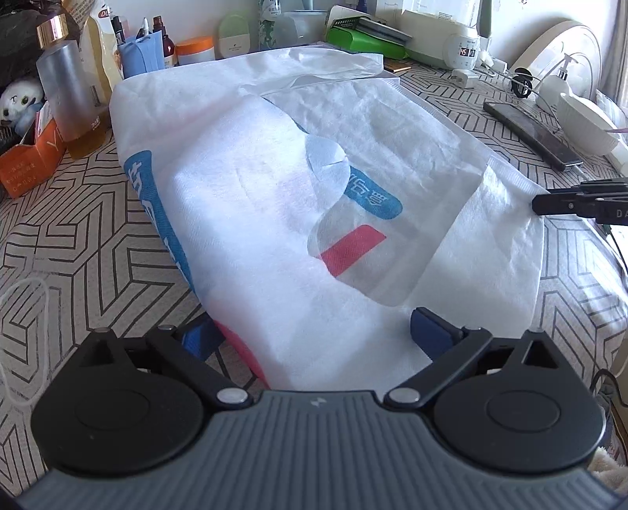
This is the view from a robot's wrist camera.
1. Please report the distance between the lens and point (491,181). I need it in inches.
8.3 inches.
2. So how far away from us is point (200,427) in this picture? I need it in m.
0.049 meters.
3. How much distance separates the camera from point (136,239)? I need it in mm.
189 millimeters.
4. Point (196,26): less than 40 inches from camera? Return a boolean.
True
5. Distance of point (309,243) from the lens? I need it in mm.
173 millimeters.
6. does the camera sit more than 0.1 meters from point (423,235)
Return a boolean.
True
